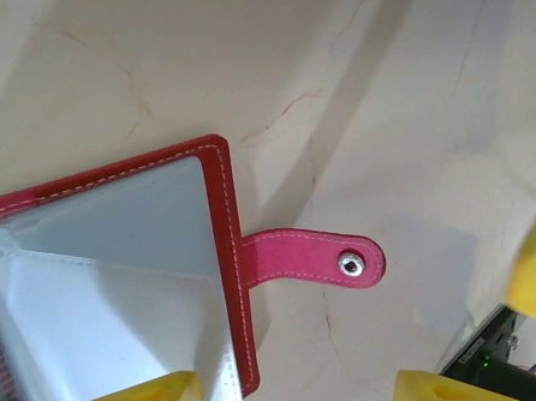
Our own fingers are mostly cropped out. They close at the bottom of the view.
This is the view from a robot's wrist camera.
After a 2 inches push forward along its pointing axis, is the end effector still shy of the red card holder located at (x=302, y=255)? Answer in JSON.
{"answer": true}

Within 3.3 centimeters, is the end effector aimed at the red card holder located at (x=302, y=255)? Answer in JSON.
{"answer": true}

